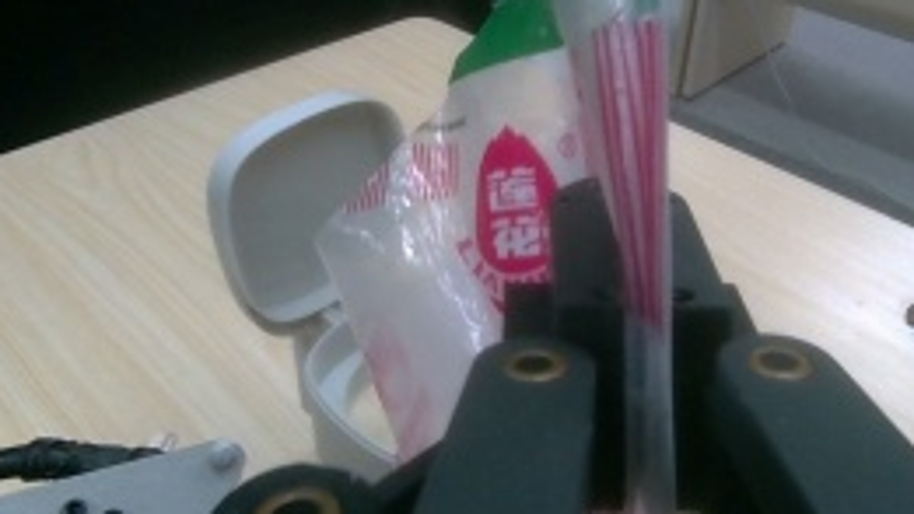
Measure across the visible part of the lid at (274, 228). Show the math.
Actual size ~ 7.6 cm
Edges: (243, 305), (331, 92)
Size in the image = sqrt((331 - 243)**2 + (305 - 92)**2) = 230 px
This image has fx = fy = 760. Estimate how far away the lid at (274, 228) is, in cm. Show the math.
Distance = focal length * actual size / size in the image = 760 * 7.6 / 230 = 25.1 cm
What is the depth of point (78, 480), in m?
0.15
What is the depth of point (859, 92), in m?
2.10
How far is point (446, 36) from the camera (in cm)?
71.6
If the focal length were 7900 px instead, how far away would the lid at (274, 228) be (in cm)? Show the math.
Distance = focal length * actual size / size in the image = 7900 * 7.6 / 230 = 261.0 cm
